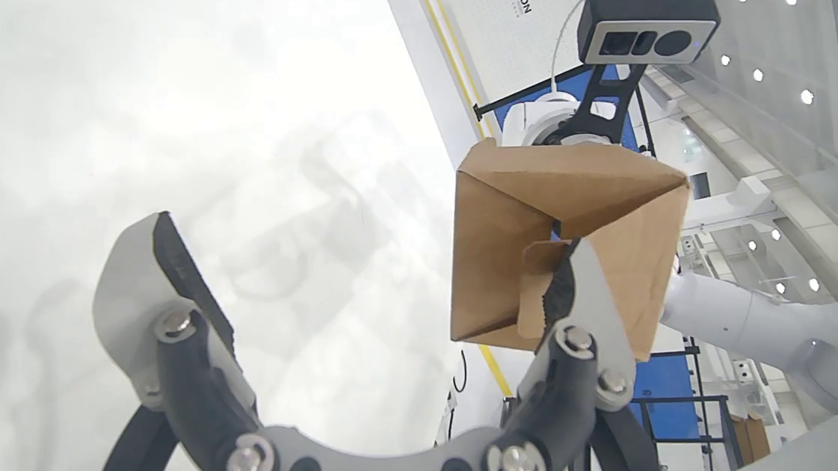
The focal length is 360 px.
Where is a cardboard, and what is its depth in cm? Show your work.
Position in the image: (614, 196)
Edge pixels: (454, 238), (673, 256)
Apparent span = sqrt((673 - 454)^2 + (256 - 238)^2) = 220 px
Actual span: about 8.1 cm
Distance from the camera = focal length * actual span / apparent span = 360 * 8.1 / 220 = 13.3 cm
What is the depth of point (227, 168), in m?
0.288
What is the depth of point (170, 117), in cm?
25.6
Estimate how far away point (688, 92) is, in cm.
522.6
